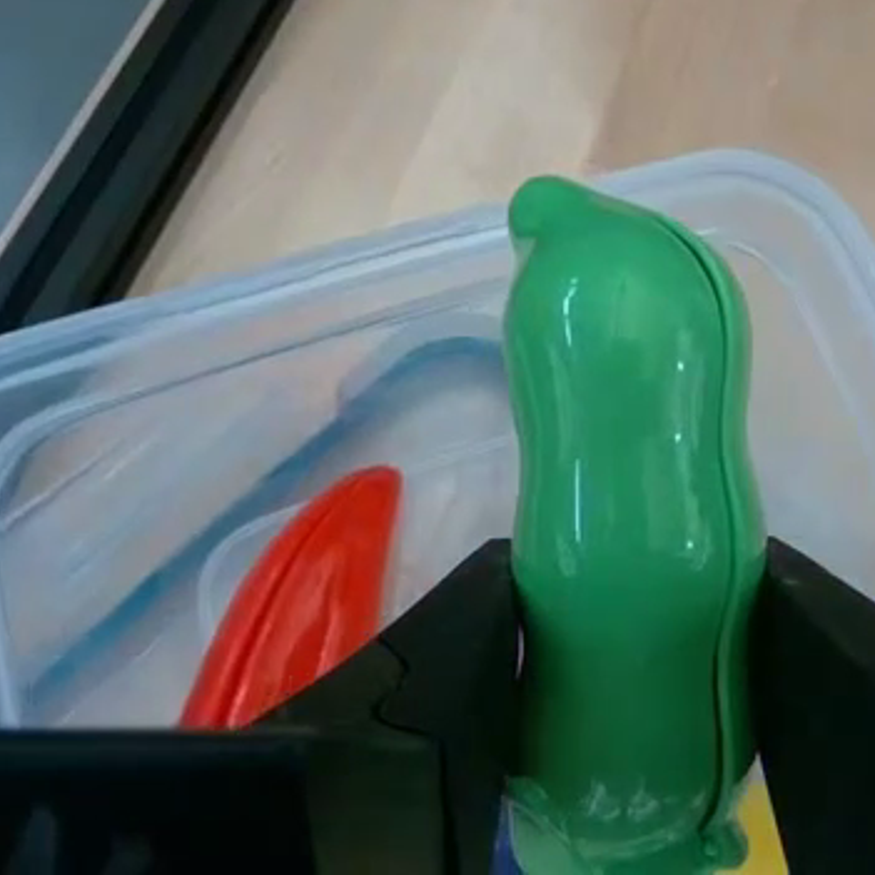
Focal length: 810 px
Starting at the red pepper seen at (302, 612) in the picture, which direction, left or right, leads horizontally to the green toy cucumber seen at (639, 524)? right
Suppose I mirror this picture across its horizontal axis. Would the red pepper seen at (302, 612) then appear on the right or left? left
With equal real widths, which would appear narrower in the image: the green toy cucumber seen at (639, 524) or the red pepper seen at (302, 612)? the red pepper
Which side of the green toy cucumber seen at (639, 524) do I nudge, right or left, so it ends up closer to the middle of the image? right
